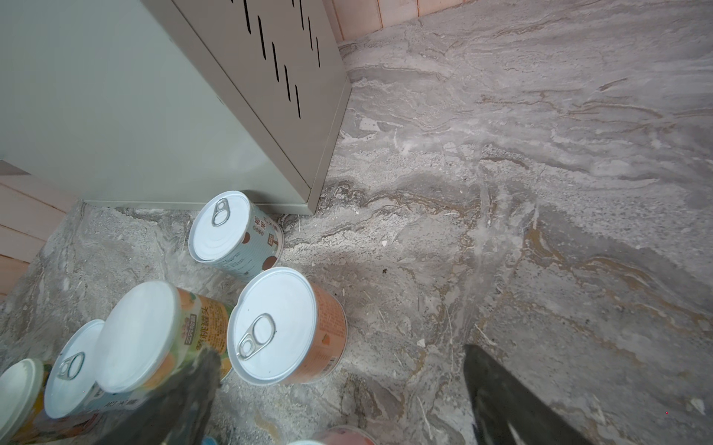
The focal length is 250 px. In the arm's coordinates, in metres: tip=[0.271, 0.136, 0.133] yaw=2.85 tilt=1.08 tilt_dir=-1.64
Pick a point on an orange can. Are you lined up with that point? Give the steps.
Orange can: at (288, 320)
Going straight down, the gripper lands at: (397, 374)
Offset right in the image ≈ -0.061 m
Offset up in the image ≈ 0.030 m
Image right, in the arm's axes = (cos(yaw), sin(yaw)) = (cos(2.85), sin(2.85)) = (-0.958, 0.287)
Image up, in the arm's axes = (-sin(yaw), cos(yaw)) = (-0.287, -0.958)
Move = offset right · image right + offset up · image up = -0.061 · (-0.958, 0.287) + 0.030 · (-0.287, -0.958) = (0.050, -0.046) m
Target = tip + move = (0.271, 0.136) + (0.050, -0.046) = (0.321, 0.090) m
Distance to move = √(0.050² + (-0.046)²) = 0.068 m
Lined up (within 0.02 m)? 0.068 ≥ 0.02, so no
